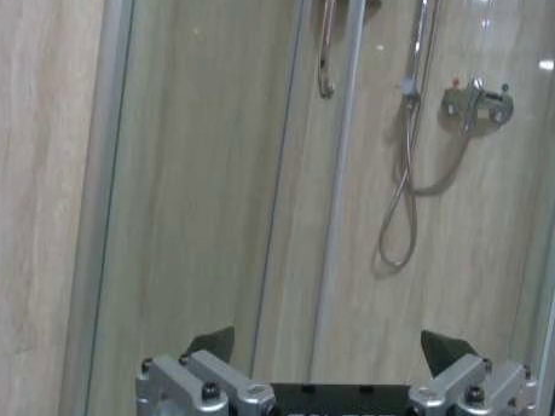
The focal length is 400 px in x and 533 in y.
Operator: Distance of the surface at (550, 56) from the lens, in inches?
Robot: 45 in.
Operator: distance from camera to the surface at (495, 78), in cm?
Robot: 121 cm.
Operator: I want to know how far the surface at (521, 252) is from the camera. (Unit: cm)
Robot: 116 cm.
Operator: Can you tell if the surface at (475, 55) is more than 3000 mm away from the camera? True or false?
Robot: False.
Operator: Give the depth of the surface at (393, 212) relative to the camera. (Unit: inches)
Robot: 53 in.
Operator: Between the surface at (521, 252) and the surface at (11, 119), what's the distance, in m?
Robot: 1.29 m.
